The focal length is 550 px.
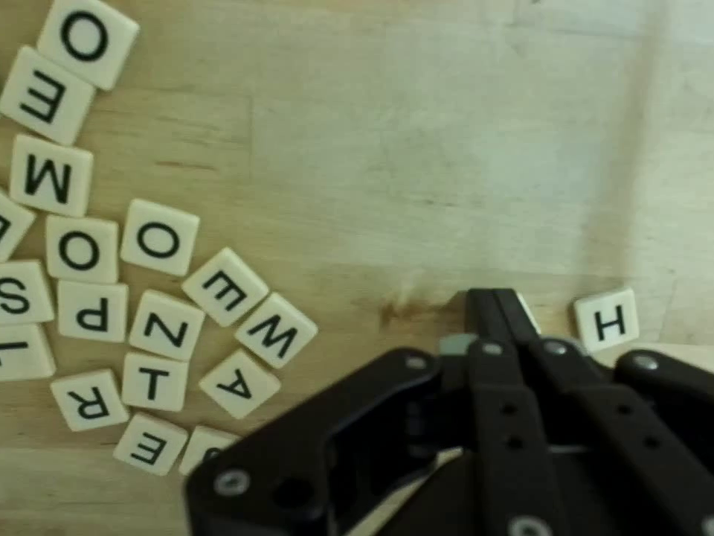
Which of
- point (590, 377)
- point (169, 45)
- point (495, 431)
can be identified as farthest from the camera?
point (169, 45)

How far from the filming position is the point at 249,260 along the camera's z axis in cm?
16.5

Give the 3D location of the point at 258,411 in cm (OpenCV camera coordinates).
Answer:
(-3.3, 4.8, 18.4)

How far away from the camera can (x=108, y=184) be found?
156 mm

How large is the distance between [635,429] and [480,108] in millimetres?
95

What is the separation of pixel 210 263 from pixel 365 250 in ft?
0.15

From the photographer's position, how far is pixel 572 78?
148mm

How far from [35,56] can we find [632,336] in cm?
18.8

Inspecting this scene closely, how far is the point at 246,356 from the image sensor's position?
0.567 ft

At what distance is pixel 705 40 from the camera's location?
145mm

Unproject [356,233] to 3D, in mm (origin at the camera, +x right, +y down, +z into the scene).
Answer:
(0, -10, 163)

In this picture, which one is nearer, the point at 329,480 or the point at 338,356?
the point at 329,480

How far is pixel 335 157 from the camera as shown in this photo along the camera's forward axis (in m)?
0.15

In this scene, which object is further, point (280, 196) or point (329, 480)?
point (280, 196)

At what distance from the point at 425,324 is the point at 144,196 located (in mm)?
92

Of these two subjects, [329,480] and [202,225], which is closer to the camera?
[329,480]

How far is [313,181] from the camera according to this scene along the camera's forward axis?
0.16 metres

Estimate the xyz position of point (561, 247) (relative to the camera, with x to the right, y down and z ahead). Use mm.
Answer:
(64, -6, 166)

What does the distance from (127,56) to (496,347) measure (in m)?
0.12

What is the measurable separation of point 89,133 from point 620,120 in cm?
14.7

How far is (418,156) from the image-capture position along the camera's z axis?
155 mm

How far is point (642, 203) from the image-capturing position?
0.529 feet

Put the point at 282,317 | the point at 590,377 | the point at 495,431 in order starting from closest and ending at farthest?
1. the point at 495,431
2. the point at 590,377
3. the point at 282,317
